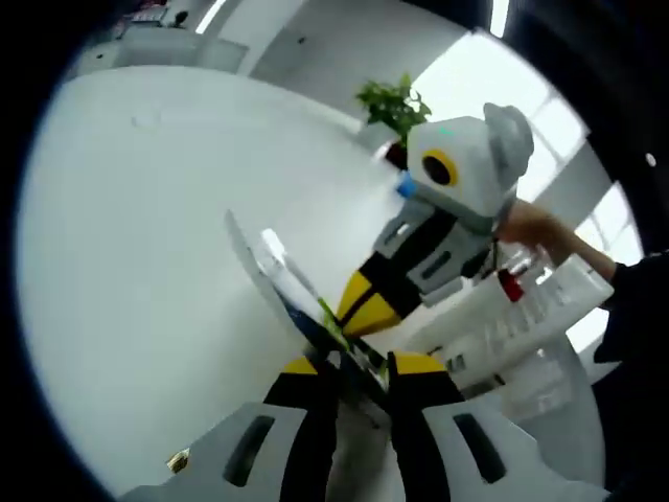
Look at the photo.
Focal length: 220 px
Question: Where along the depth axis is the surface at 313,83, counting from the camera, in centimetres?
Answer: It's roughly 196.2 cm from the lens.

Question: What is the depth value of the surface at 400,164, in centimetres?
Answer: Its depth is about 94.6 cm.

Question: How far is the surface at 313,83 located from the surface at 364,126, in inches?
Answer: approx 77.7 in

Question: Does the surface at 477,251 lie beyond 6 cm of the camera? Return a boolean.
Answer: true

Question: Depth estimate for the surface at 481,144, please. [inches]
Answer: I'd estimate 3.8 in.

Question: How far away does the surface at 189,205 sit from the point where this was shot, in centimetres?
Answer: Roughly 15.7 cm from the viewpoint.

